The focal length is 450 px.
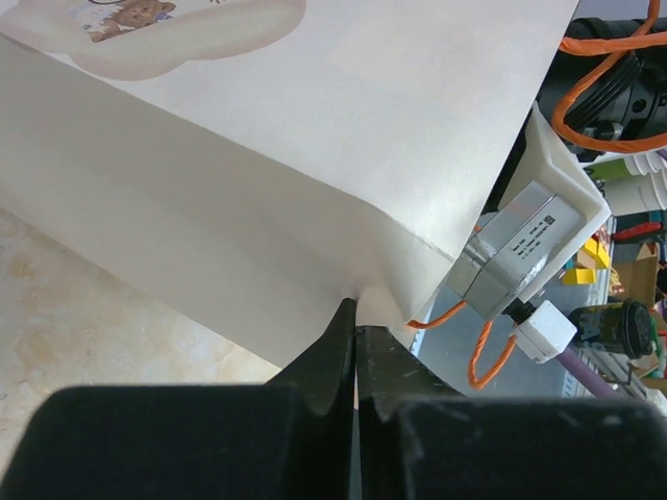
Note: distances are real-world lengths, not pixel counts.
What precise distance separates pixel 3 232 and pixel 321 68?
0.24 metres

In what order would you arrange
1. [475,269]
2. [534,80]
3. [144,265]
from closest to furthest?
[534,80]
[475,269]
[144,265]

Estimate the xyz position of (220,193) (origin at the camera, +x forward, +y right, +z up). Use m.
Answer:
(0.132, -0.032, 0.016)

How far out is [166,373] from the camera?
0.32m

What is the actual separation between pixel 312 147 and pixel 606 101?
14.5 cm

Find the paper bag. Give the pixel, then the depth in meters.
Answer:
[221,155], 0.121 meters

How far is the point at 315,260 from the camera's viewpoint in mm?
132

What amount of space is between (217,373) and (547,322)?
0.808 ft

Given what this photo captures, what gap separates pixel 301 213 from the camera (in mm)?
120

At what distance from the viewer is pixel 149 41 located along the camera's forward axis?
13.3cm

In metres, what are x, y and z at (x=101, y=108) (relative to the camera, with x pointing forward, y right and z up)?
(0.134, -0.067, 0.041)

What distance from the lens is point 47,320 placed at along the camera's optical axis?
0.907 feet

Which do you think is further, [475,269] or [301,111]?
[475,269]

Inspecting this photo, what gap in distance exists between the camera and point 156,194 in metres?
0.15

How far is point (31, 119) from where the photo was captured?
0.16 metres

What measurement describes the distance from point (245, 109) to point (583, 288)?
0.79m

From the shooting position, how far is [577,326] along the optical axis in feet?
2.26

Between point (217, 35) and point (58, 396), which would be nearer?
point (58, 396)
